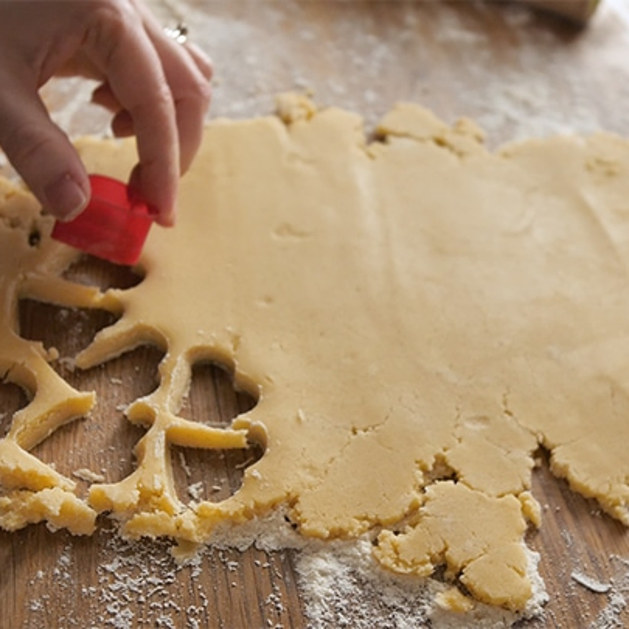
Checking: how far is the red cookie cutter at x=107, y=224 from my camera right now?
536 millimeters
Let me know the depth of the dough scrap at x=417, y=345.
541 millimeters
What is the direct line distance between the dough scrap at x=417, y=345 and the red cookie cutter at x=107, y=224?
122 millimeters
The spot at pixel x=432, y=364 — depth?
536 millimeters
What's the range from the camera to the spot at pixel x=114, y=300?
533 millimeters
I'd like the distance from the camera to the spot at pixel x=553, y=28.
729 millimeters
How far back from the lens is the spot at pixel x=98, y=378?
522 millimeters
